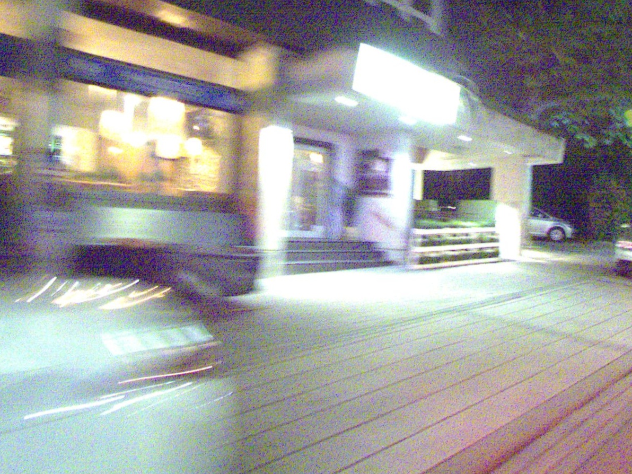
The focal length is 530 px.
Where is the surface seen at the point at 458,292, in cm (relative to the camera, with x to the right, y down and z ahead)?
(220, 82, 860)

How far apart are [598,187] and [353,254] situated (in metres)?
16.4

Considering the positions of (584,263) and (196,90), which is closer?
(196,90)

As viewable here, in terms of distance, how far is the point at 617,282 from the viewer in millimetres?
10978

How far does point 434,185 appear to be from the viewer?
35.4 metres

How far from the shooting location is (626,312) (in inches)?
321

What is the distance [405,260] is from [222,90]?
5338mm

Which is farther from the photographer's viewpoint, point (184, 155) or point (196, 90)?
point (184, 155)

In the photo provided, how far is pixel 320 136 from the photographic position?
11.6 metres

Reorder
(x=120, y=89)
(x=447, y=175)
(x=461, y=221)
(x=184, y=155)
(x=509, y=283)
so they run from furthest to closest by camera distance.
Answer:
1. (x=447, y=175)
2. (x=184, y=155)
3. (x=461, y=221)
4. (x=509, y=283)
5. (x=120, y=89)

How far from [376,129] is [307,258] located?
366cm

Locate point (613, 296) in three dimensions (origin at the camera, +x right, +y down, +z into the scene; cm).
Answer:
(481, 91, 933)

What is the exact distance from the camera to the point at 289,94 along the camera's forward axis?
887 cm

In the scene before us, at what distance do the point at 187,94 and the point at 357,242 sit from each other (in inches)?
193

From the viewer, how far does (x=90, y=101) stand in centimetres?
1382

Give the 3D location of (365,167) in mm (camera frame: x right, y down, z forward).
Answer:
(1104, -1525, 12121)

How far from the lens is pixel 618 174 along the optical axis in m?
22.7

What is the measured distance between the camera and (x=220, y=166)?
31.9 feet

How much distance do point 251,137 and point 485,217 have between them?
733 cm

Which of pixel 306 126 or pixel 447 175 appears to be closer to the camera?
pixel 306 126

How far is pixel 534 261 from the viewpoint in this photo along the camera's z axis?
44.4ft

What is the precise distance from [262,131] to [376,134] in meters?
3.81

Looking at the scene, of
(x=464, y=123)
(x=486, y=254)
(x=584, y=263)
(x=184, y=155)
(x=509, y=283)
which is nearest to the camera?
(x=509, y=283)
